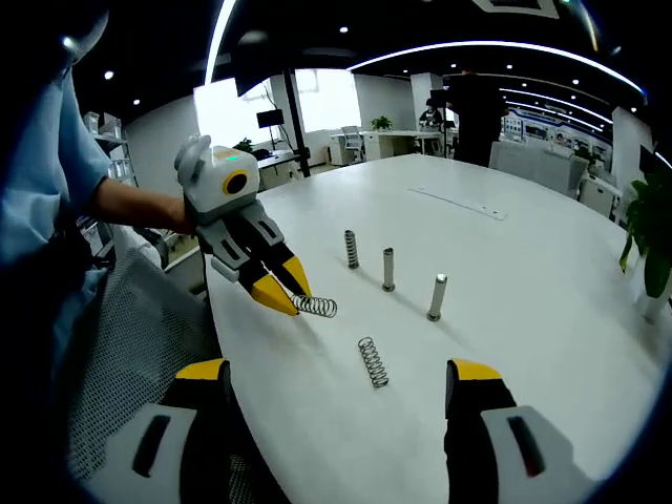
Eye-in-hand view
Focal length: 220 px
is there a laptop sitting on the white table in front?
no, there isn't
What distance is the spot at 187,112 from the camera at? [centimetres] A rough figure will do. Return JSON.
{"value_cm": 278}
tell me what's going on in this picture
someone is using a yellow-tipped gripper to hold a small part over a white table in an office-like room, seen from another gripper's camera.
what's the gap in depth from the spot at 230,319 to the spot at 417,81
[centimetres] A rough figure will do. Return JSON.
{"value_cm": 378}
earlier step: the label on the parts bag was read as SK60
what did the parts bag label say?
it said SK60
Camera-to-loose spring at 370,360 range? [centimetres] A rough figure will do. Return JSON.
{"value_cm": 20}
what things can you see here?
a white table with metal springs and pins, a hand-held gripper with yellow tips, a person's arm, some plants and office furniture.
